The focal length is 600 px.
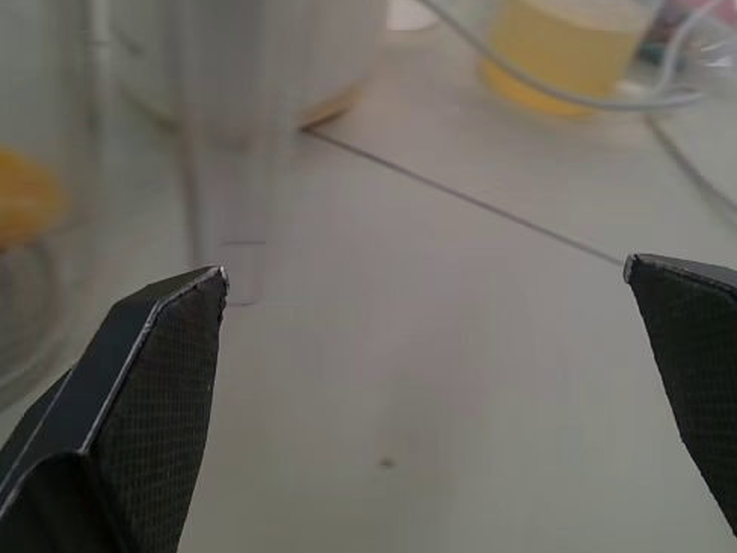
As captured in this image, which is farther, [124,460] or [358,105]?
[358,105]

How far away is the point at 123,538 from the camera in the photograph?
0.207 feet

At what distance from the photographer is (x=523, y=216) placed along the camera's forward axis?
0.287 meters

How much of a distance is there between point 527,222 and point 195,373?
22.6 centimetres

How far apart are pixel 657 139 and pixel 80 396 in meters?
0.373

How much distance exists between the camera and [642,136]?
0.357 m

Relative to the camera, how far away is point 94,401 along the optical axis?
0.201 feet

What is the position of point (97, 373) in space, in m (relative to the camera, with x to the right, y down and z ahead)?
(-0.030, 0.011, 0.064)

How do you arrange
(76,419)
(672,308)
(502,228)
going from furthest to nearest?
1. (502,228)
2. (672,308)
3. (76,419)

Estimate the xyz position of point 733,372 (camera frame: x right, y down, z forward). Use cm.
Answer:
(4.5, 1.2, 7.4)

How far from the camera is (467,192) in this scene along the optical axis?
0.290 meters

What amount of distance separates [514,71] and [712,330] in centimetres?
29.2

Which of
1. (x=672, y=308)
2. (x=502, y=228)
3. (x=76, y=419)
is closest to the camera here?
(x=76, y=419)

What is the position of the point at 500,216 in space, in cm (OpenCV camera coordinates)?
(6.3, -2.8, 28.3)

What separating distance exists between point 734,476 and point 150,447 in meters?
0.071

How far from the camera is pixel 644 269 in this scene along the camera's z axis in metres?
0.098

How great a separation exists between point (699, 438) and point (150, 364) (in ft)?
0.240

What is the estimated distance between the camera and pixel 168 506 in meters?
0.073

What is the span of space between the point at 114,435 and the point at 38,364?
139 mm

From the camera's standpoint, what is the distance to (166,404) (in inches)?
2.89

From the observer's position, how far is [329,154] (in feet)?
0.937

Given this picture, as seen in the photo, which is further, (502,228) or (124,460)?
(502,228)

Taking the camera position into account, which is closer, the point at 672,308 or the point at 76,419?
the point at 76,419
